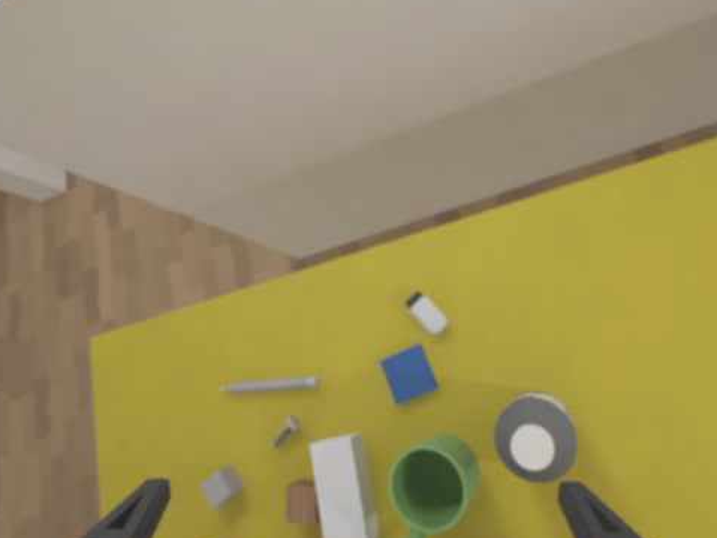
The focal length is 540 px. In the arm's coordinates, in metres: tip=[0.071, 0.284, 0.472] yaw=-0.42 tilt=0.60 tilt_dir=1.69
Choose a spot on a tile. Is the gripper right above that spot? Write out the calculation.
Tile: at (409, 373)
Going straight down, the gripper lands at: (509, 391)
Error right in the picture ≈ -0.101 m
Error up in the picture ≈ 0.016 m
Picture right, in the arm's axes = (cos(yaw), sin(yaw)) = (cos(-0.42), sin(-0.42)) = (0.913, -0.408)
Picture up, in the arm's axes = (-sin(yaw), cos(yaw)) = (0.408, 0.913)
Move = error right * picture right + error up * picture up = -0.101 * (0.913, -0.408) + 0.016 * (0.408, 0.913) = (-0.086, 0.056) m
Target = tip + move = (0.071, 0.284) + (-0.086, 0.056) = (-0.015, 0.340) m
Distance to move = sqrt((-0.086)^2 + 0.056^2) = 0.103 m
Lined up (within 0.02 m)? 0.103 >= 0.02, so no
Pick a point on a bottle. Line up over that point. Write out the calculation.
Bottle: at (536, 438)
Going straight down, the gripper lands at: (509, 391)
Error right in the picture ≈ 0.029 m
Error up in the picture ≈ -0.024 m
Picture right, in the arm's axes = (cos(yaw), sin(yaw)) = (cos(-0.42), sin(-0.42)) = (0.913, -0.408)
Picture up, in the arm's axes = (-sin(yaw), cos(yaw)) = (0.408, 0.913)
Move = error right * picture right + error up * picture up = 0.029 * (0.913, -0.408) + (-0.024) * (0.408, 0.913) = (0.017, -0.034) m
Target = tip + move = (0.071, 0.284) + (0.017, -0.034) = (0.088, 0.250) m
Distance to move = sqrt(0.017^2 + (-0.034)^2) = 0.038 m
Already lined up (within 0.02 m)? 0.038 >= 0.02, so no
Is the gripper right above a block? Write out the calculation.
Block: at (346, 508)
Going straight down, the gripper lands at: (509, 391)
Error right in the picture ≈ -0.159 m
Error up in the picture ≈ -0.112 m
Picture right, in the arm's axes = (cos(yaw), sin(yaw)) = (cos(-0.42), sin(-0.42)) = (0.913, -0.408)
Picture up, in the arm's axes = (-sin(yaw), cos(yaw)) = (0.408, 0.913)
Move = error right * picture right + error up * picture up = -0.159 * (0.913, -0.408) + (-0.112) * (0.408, 0.913) = (-0.191, -0.037) m
Target = tip + move = (0.071, 0.284) + (-0.191, -0.037) = (-0.120, 0.247) m
Distance to move = sqrt((-0.191)^2 + (-0.037)^2) = 0.195 m
Lined up (within 0.02 m)? 0.195 >= 0.02, so no
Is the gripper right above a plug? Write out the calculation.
Plug: at (427, 313)
Going straight down, the gripper lands at: (509, 391)
Error right in the picture ≈ -0.078 m
Error up in the picture ≈ 0.077 m
Picture right, in the arm's axes = (cos(yaw), sin(yaw)) = (cos(-0.42), sin(-0.42)) = (0.913, -0.408)
Picture up, in the arm's axes = (-sin(yaw), cos(yaw)) = (0.408, 0.913)
Move = error right * picture right + error up * picture up = -0.078 * (0.913, -0.408) + 0.077 * (0.408, 0.913) = (-0.040, 0.102) m
Target = tip + move = (0.071, 0.284) + (-0.040, 0.102) = (0.031, 0.386) m
Distance to move = sqrt((-0.040)^2 + 0.102^2) = 0.110 m
Lined up (within 0.02 m)? 0.110 >= 0.02, so no
